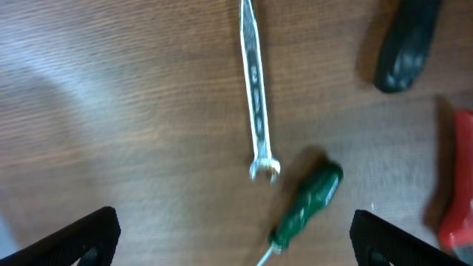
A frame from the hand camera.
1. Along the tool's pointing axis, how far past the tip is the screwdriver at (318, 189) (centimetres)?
4.9 centimetres
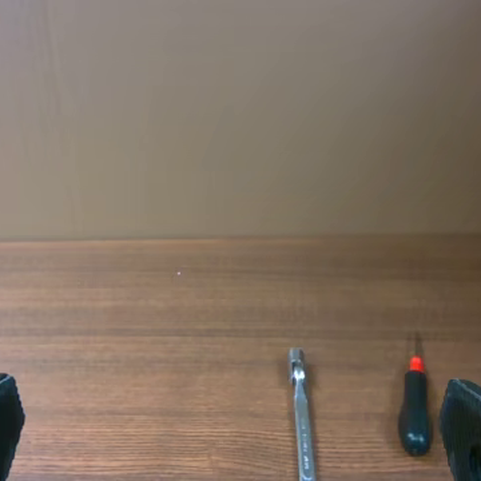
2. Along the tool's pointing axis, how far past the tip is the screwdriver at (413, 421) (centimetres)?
15.3 centimetres
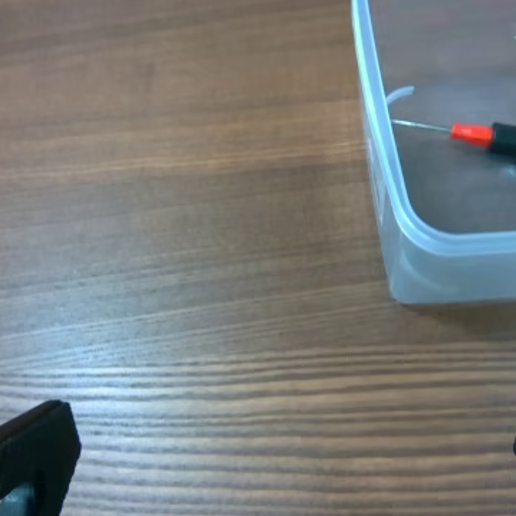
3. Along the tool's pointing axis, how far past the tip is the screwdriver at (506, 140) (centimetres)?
20.6 centimetres
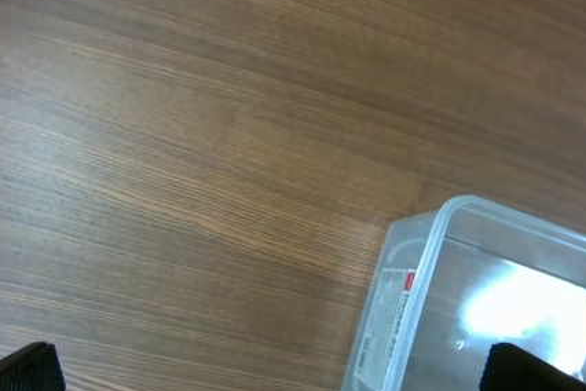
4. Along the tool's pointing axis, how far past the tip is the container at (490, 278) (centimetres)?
24.2 centimetres
